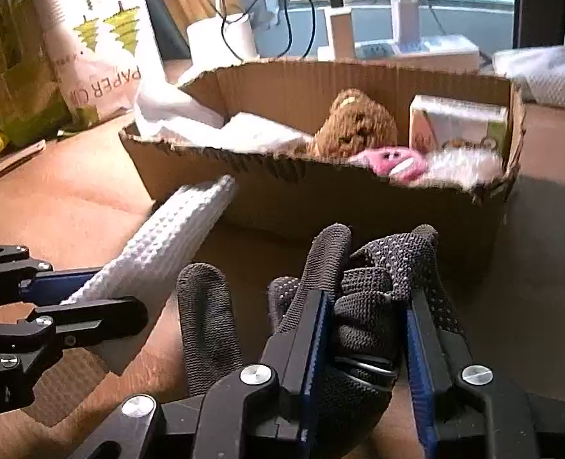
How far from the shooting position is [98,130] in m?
0.462

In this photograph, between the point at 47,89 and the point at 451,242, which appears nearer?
the point at 451,242

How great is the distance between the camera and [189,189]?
21.3 centimetres

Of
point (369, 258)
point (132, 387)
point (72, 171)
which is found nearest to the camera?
point (369, 258)

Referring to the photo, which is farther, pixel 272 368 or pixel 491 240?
pixel 491 240

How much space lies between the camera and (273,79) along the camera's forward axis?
31.7cm

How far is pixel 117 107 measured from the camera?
472mm

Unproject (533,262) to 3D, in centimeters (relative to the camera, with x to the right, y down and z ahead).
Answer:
(13.7, 2.1, 18.6)

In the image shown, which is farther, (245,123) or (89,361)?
(245,123)

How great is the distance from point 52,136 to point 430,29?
1.900 ft

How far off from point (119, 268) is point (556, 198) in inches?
10.31

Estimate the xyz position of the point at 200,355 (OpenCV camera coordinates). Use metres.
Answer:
(-0.030, 0.044, 0.131)

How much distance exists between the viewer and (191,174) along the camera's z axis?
24.2 centimetres

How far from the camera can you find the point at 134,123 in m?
0.275

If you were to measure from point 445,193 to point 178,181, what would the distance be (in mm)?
176

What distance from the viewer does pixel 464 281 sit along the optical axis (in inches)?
7.45

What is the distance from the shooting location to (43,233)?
31.7cm

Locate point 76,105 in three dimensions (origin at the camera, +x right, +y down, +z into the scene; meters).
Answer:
(-0.282, -0.153, 0.455)

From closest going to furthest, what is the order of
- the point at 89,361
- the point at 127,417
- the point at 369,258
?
the point at 127,417
the point at 369,258
the point at 89,361

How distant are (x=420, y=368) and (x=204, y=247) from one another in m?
0.193

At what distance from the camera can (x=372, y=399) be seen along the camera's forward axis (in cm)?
10.2

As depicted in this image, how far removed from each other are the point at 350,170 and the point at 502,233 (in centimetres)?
11.1

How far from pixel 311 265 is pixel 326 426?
0.180 ft
